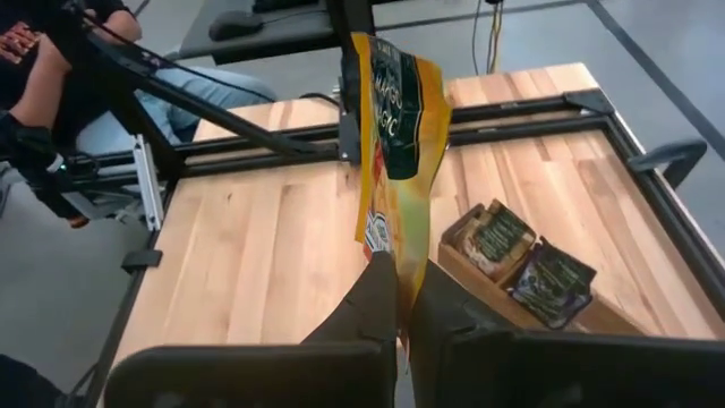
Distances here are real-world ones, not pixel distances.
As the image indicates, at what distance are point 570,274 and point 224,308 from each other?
0.417 m

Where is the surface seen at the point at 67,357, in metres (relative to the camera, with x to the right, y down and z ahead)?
(-1.040, 0.538, 1.294)

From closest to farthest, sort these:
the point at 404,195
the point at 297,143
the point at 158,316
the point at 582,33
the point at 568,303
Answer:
the point at 404,195
the point at 568,303
the point at 158,316
the point at 297,143
the point at 582,33

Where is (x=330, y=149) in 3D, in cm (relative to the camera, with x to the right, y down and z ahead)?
(-4.9, -9.6, 61.5)

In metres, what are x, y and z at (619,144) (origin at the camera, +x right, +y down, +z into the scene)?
(0.393, -0.094, 0.549)

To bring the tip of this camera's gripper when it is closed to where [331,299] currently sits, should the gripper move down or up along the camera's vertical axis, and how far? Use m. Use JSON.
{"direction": "down", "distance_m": 0.102}

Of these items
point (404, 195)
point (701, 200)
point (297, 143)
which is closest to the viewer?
point (404, 195)

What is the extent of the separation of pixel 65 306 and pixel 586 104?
1.829 meters

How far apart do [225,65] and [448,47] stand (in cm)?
176.8

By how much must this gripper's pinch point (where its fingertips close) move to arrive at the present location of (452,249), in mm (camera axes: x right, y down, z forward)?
(101, 33, 329)

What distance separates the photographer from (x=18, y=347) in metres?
1.351

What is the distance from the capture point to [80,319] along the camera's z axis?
138.2 centimetres

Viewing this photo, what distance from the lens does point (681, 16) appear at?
7.129ft

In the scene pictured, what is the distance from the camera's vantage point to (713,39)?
2.007 m

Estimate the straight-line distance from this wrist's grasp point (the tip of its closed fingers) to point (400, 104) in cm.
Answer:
4.7

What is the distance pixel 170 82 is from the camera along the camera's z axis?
56.4 cm

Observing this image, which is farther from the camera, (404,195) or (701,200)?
(701,200)

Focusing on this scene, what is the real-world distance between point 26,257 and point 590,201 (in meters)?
2.137

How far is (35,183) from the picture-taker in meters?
0.654

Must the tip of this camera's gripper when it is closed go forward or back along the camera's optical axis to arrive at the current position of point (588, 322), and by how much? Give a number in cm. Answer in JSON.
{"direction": "forward", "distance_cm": 28.1}

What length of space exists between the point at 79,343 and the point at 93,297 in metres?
0.185

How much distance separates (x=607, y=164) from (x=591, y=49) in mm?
2023

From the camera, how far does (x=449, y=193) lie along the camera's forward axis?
1.814ft

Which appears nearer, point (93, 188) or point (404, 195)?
point (404, 195)

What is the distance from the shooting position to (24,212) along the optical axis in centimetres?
181.0

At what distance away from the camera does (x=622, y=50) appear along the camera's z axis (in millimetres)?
2057

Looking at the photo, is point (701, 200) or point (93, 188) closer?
point (93, 188)
